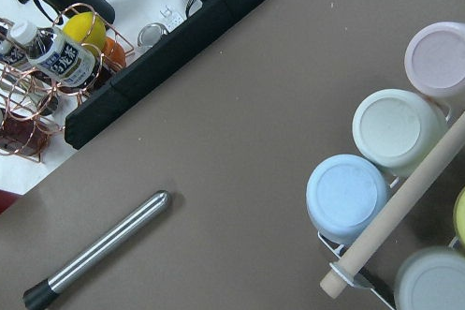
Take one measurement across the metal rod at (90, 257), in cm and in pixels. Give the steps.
Actual span ≈ 20.9 cm
Edges: (26, 307), (170, 197)
Apparent span = √((170 − 26)² + (307 − 197)²) = 181 px
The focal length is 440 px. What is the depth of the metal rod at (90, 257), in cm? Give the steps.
Depth = focal length × actual span ÷ apparent span = 440 × 20.9 ÷ 181 = 50.8 cm
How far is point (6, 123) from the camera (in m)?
0.673
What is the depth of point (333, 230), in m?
0.308
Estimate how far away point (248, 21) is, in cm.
60.3
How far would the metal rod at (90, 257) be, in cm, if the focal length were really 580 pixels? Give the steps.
Depth = focal length × actual span ÷ apparent span = 580 × 20.9 ÷ 181 = 67.0 cm
